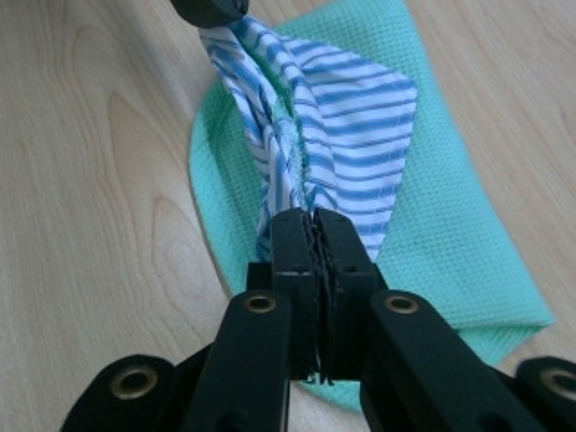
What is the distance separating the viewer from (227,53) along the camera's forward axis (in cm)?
13.3

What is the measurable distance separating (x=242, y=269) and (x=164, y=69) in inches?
4.16

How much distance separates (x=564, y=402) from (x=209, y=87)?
0.176m

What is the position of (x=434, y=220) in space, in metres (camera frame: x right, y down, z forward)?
(0.061, 0.002, 0.165)

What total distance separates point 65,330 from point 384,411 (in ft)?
0.385

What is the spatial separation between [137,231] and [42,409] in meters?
0.068

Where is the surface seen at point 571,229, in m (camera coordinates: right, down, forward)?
(0.142, 0.007, 0.199)

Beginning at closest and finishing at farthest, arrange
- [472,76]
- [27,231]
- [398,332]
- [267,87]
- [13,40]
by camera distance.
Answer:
[398,332], [267,87], [27,231], [13,40], [472,76]

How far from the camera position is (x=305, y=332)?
7.6 centimetres

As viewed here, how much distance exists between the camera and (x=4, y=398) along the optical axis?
0.124 metres

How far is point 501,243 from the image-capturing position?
163 millimetres

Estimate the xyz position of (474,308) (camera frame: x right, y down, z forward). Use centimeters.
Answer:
(7.1, 3.5, 15.1)

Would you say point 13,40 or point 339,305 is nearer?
point 339,305

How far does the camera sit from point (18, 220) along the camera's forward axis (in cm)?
14.6

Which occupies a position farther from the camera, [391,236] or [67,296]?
[391,236]

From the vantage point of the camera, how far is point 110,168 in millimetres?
161

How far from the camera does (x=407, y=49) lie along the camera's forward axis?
0.181 metres

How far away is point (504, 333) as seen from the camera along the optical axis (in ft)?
0.514

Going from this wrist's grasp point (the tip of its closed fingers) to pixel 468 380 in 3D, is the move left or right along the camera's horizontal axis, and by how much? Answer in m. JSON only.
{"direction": "right", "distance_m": 0.019}

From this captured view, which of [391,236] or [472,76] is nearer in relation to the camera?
[391,236]

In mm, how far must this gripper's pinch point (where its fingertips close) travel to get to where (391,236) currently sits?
64

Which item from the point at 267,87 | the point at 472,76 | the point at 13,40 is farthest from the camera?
the point at 472,76

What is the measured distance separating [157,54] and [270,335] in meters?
0.172

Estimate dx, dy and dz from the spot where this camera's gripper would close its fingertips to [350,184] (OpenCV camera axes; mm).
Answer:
(21, -20, 52)

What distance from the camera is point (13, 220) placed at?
0.477 feet

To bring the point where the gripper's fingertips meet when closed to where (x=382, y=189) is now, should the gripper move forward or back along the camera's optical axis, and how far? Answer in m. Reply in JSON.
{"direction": "forward", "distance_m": 0.053}

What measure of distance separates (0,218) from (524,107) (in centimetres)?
26.5
